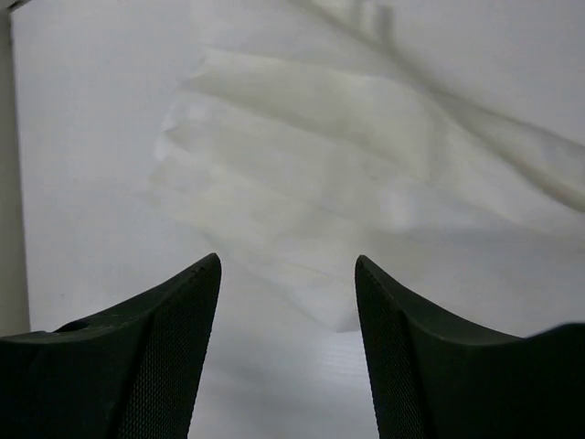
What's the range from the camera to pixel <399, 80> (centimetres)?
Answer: 28.1 centimetres
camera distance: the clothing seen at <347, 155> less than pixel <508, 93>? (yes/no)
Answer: No
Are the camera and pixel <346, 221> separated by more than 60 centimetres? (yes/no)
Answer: No
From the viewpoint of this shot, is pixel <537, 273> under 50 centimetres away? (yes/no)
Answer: Yes
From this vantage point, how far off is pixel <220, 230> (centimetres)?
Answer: 37.5 centimetres
